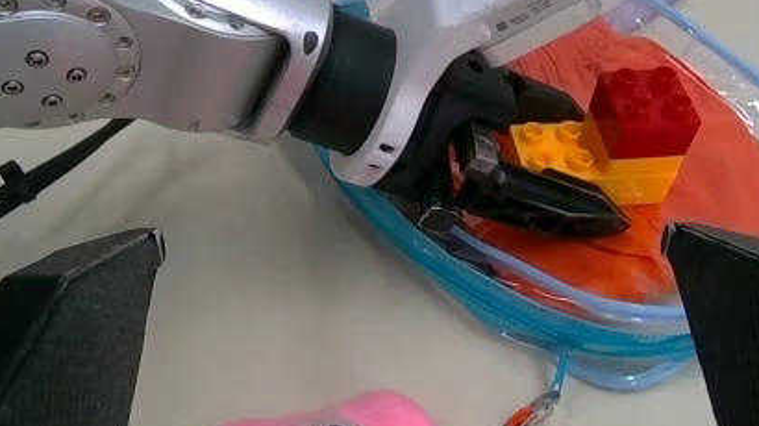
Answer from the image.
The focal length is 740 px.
Prompt: After turning this image 90 degrees to the left, is the red block @ (643, 110) in the top or bottom half?
Response: top

Prompt: Seen through the back of a slide of this image, which side holds the orange cloth @ (734, 184), right or left?
Response: left

Prompt: In photo terms, if a rope tied to the orange cloth @ (734, 184) is pulled rightwards, does the orange cloth @ (734, 184) move away from the centre or toward the centre?
Response: away from the centre

